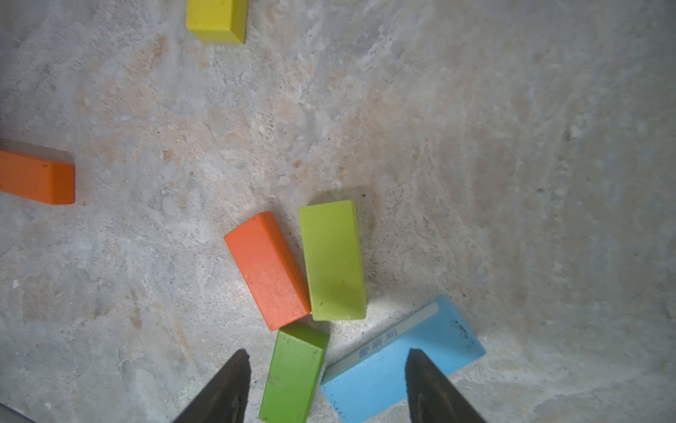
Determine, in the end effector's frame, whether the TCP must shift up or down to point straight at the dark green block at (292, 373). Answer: down
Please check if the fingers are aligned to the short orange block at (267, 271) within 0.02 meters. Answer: no
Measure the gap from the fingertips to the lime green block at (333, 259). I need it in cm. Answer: 4.7 centimeters
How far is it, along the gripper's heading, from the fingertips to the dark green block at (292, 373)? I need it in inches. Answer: 1.1 inches
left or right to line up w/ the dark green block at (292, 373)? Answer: left
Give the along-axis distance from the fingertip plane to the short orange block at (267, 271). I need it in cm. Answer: 5.0 centimeters
